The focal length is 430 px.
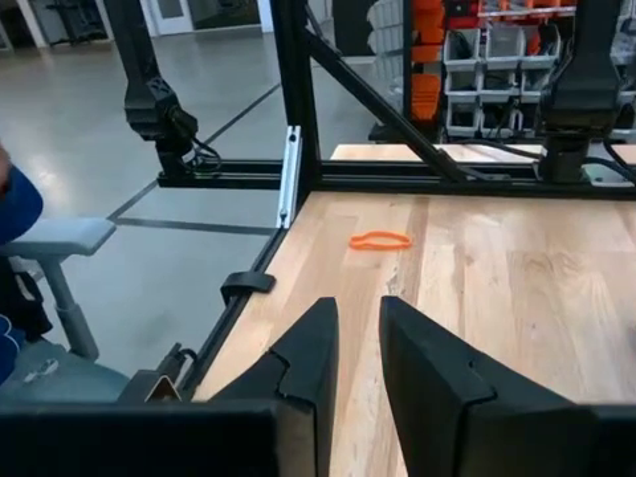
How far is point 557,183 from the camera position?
1.921 feet

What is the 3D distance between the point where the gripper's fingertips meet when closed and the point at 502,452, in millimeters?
62

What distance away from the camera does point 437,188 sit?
630 mm

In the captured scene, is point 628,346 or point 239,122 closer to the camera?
point 628,346

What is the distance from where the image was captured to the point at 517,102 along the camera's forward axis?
196.9 cm

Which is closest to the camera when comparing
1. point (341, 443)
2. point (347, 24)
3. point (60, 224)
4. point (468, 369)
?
point (468, 369)

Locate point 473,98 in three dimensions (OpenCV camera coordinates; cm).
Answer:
(74.0, -66.5, 203.6)

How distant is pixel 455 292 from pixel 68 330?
0.76 m

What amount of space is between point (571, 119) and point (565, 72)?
0.06 meters

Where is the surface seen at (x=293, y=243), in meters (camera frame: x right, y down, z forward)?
(-0.033, 0.006, 0.573)

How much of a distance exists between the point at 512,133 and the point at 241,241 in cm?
140.9

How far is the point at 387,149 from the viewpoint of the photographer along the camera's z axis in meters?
0.77

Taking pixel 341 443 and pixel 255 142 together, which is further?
pixel 255 142

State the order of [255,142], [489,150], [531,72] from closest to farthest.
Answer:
[489,150] < [531,72] < [255,142]

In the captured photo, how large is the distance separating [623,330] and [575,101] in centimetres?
27.8

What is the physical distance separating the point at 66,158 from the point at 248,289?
3.45 meters

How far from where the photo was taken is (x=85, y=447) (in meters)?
0.04

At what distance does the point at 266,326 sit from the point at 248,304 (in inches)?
1.78

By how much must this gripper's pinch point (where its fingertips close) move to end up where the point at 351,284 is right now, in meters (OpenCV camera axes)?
(0.029, 0.033, 0.381)

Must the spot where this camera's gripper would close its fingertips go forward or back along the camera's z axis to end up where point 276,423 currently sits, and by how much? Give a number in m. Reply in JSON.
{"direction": "back", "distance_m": 0.075}

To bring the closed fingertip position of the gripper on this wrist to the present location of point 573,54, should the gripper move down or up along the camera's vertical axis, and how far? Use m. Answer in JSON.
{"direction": "up", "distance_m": 0.233}

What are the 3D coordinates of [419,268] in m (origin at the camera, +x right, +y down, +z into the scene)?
(0.118, 0.035, 0.500)

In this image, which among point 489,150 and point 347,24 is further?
point 347,24

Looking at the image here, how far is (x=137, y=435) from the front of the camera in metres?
0.04

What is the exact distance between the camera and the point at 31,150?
354.2cm

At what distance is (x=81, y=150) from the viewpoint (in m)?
3.41

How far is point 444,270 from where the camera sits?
0.49m
